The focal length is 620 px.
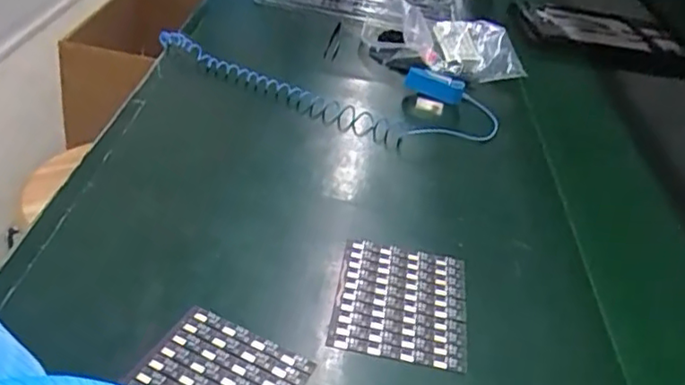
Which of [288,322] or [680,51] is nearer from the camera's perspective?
[288,322]

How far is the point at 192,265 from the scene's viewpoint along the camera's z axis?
399mm

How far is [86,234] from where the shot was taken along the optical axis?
40.8cm

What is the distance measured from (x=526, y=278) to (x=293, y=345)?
190mm

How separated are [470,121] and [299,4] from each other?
1.091ft

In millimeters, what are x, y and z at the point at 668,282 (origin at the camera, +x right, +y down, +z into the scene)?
(371, 103, 711)

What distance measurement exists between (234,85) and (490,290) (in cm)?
32.7

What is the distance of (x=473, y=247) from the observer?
45.4 cm

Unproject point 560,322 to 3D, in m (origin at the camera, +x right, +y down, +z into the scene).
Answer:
(0.156, 0.093, 0.445)

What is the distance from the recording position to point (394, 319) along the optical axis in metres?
0.384

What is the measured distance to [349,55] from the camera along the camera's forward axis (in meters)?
0.711

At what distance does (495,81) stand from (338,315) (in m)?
0.402

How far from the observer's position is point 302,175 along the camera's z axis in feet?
1.674

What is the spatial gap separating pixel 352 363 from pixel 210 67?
36.8 cm

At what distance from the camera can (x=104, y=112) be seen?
3.201 ft

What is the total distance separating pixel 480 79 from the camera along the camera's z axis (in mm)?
688

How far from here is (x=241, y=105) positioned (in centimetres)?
60.7

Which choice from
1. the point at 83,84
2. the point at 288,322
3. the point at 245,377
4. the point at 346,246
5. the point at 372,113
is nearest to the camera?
the point at 245,377

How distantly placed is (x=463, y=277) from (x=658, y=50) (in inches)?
30.34

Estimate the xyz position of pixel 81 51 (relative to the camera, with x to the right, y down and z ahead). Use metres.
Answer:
(-0.412, -0.223, 0.984)

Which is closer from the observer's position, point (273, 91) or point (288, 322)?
point (288, 322)

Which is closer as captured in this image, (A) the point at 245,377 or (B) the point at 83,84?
(A) the point at 245,377

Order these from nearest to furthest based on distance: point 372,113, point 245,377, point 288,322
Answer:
point 245,377 < point 288,322 < point 372,113
